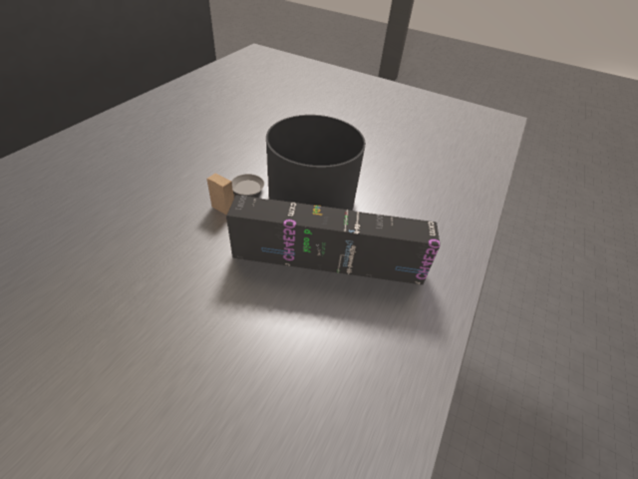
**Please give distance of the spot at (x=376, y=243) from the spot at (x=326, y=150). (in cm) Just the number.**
21.8

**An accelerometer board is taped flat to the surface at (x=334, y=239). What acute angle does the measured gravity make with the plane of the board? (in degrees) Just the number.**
0

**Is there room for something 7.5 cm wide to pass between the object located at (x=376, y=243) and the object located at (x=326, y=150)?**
No.

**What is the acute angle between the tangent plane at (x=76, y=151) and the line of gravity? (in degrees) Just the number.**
90

